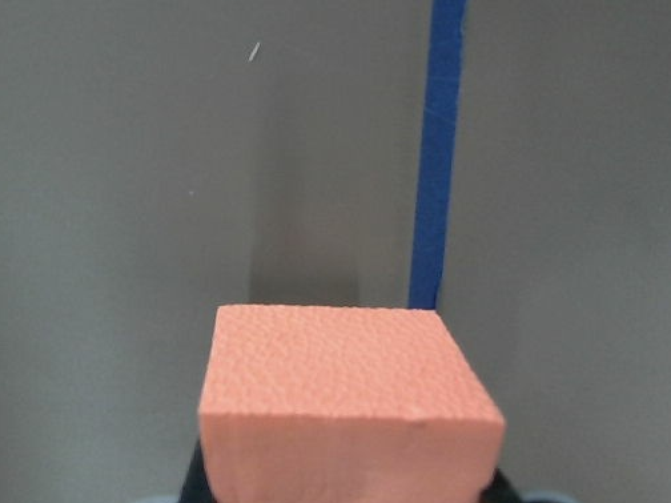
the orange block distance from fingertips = 51 mm.
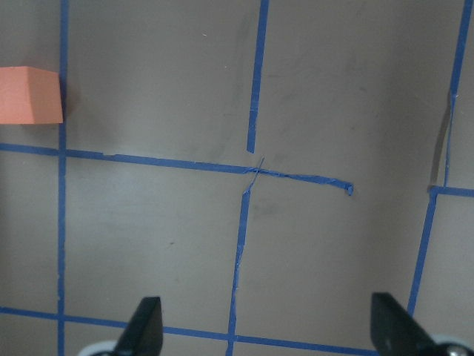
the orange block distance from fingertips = 362 mm.
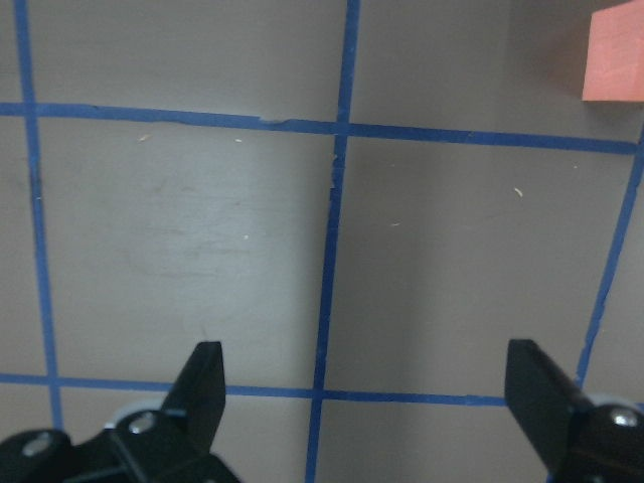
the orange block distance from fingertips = 298 mm.
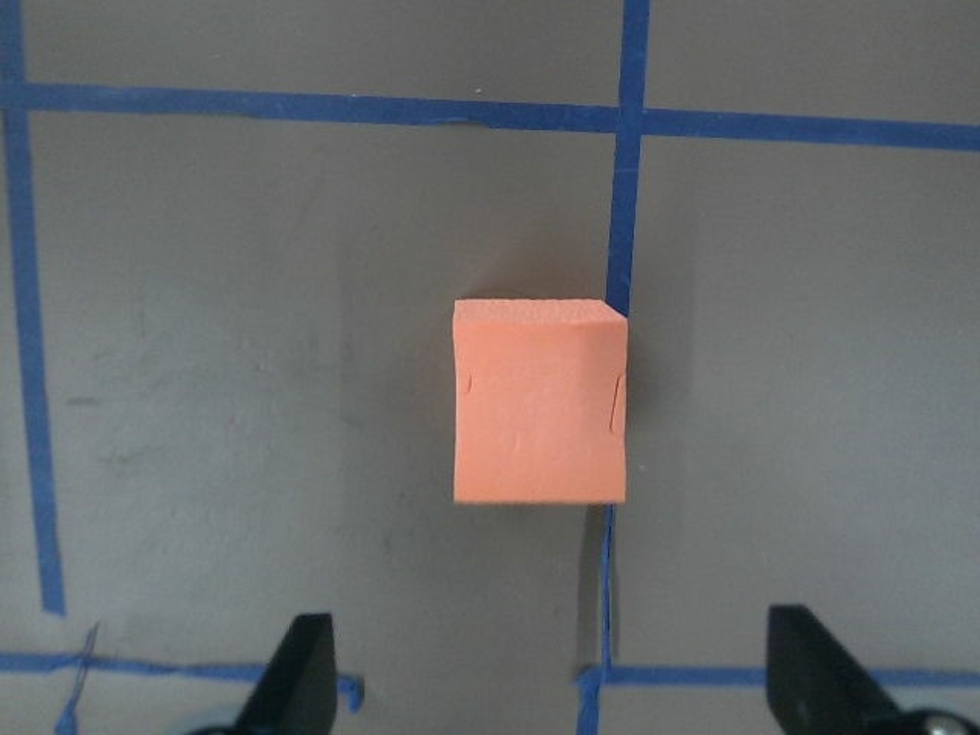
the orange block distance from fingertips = 93 mm.
